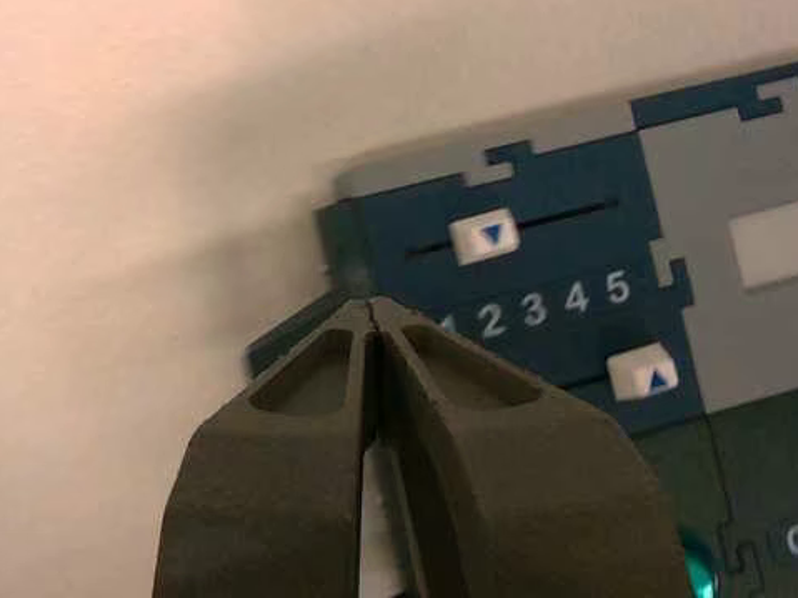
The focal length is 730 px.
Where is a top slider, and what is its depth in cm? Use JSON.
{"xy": [487, 235], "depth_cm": 22.9}
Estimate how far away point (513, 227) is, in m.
0.232
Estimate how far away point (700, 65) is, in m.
0.335
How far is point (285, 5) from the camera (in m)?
0.323
